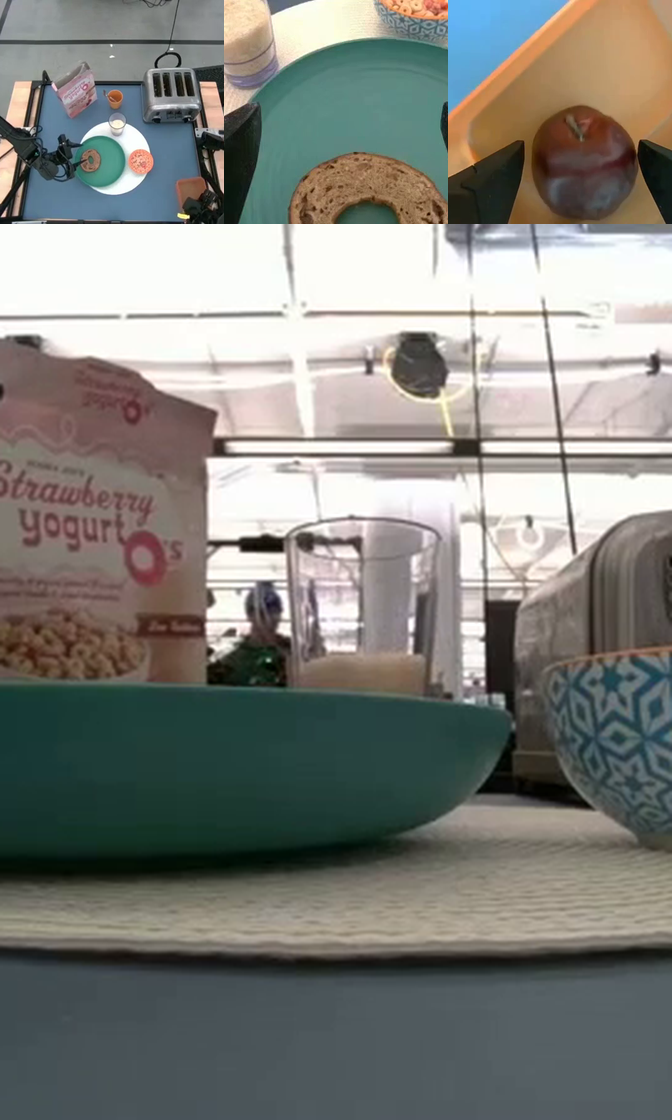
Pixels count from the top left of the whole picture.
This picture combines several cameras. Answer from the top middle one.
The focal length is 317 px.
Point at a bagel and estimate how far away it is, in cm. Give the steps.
Position in the image: (372, 194)
Edges: (293, 195), (441, 195)
Apparent span = 441 - 293 = 148 px
Physical span ~ 10.4 cm
Depth = focal length * physical span / apparent span = 317 * 10.4 / 148 = 22.3 cm
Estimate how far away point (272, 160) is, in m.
0.271
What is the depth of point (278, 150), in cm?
27.8
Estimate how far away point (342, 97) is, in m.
0.313
